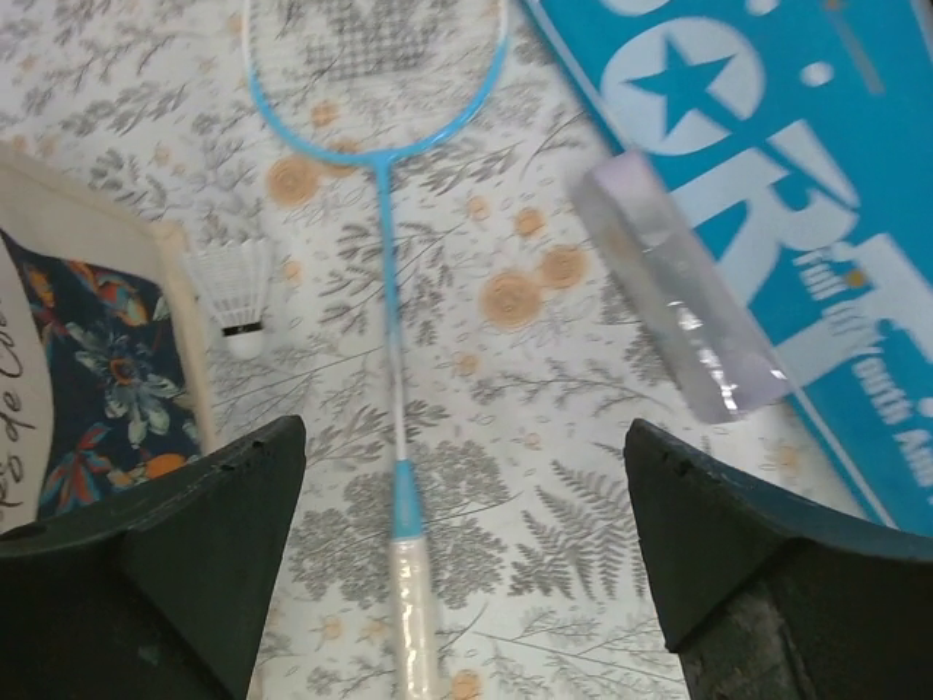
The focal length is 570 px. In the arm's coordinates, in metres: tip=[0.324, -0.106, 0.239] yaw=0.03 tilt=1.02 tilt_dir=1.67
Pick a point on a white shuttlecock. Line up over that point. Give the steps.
White shuttlecock: at (228, 273)
Spot straight below the gripper: (503, 437)
Gap right in the image: about -0.190 m
Gap up in the image: about 0.111 m
Image right, in the arm's axes = (cos(yaw), sin(yaw)) = (cos(0.03), sin(0.03)) = (1.000, 0.030)
Image up, in the arm's axes = (-sin(yaw), cos(yaw)) = (-0.030, 1.000)
Move = gap right * image right + gap up * image up = -0.190 * (1.000, 0.030) + 0.111 * (-0.030, 1.000) = (-0.193, 0.105) m
Goal = tip + move = (0.324, -0.106) + (-0.193, 0.105) = (0.131, -0.001) m
Length of the move = sqrt((-0.193)^2 + 0.105^2) = 0.220 m
Lined up before moving (within 0.02 m)? 0.220 >= 0.02, so no
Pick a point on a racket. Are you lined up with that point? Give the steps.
Racket: at (397, 73)
Spot straight below the gripper: (503, 437)
Gap right in the image: about -0.077 m
Gap up in the image: about 0.261 m
Image right, in the arm's axes = (cos(yaw), sin(yaw)) = (cos(0.03), sin(0.03)) = (1.000, 0.030)
Image up, in the arm's axes = (-sin(yaw), cos(yaw)) = (-0.030, 1.000)
Move = gap right * image right + gap up * image up = -0.077 * (1.000, 0.030) + 0.261 * (-0.030, 1.000) = (-0.085, 0.259) m
Goal = tip + move = (0.324, -0.106) + (-0.085, 0.259) = (0.239, 0.153) m
Length of the move = sqrt((-0.085)^2 + 0.259^2) = 0.273 m
Lined up (within 0.02 m)? 0.273 >= 0.02, so no
